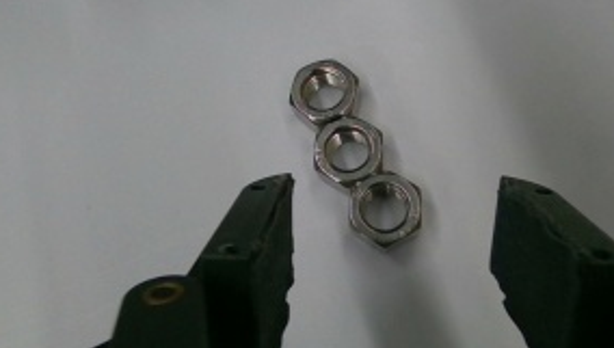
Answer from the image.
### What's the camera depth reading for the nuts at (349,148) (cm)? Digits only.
15.1

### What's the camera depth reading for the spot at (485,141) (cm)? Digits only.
14.4

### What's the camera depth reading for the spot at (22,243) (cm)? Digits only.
16.3

